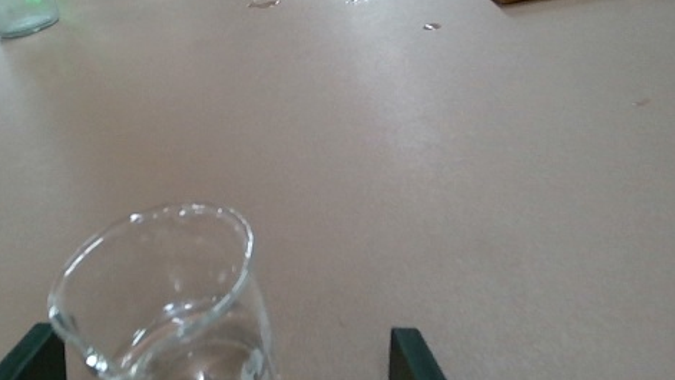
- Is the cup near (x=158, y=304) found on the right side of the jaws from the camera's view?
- No
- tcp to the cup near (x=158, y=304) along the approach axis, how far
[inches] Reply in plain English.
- Along where the gripper points, the separation between its tips and the cup near (x=158, y=304) is 0.8 inches.
